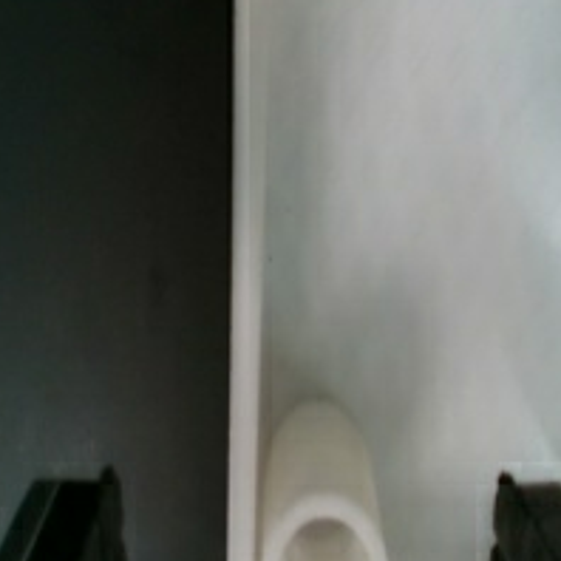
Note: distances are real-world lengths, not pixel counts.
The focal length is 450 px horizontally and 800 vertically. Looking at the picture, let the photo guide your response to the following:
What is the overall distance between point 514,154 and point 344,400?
6.0 centimetres

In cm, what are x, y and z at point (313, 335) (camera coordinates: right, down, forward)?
(1.0, 0.9, 13.1)

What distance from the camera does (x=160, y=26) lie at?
11.6cm

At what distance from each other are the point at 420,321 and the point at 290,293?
0.04 m

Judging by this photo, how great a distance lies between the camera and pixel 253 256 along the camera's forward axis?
0.13 metres

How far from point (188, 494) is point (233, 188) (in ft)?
0.20

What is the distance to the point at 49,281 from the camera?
13.2cm

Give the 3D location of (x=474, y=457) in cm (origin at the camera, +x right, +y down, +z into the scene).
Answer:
(6.0, 3.1, 13.9)

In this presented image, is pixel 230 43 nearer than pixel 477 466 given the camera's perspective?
Yes

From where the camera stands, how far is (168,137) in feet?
0.40

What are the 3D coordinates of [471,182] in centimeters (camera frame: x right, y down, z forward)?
(5.1, -1.5, 12.1)

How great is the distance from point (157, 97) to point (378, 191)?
6.1cm

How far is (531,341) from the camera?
0.428 feet

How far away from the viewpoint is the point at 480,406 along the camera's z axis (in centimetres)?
13.5

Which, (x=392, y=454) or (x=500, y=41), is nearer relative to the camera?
(x=500, y=41)

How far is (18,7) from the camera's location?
116 mm

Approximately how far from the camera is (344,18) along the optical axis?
11.2 cm

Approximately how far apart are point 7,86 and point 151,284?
0.158 ft

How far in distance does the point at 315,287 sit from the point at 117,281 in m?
0.06

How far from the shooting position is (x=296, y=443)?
12.7cm
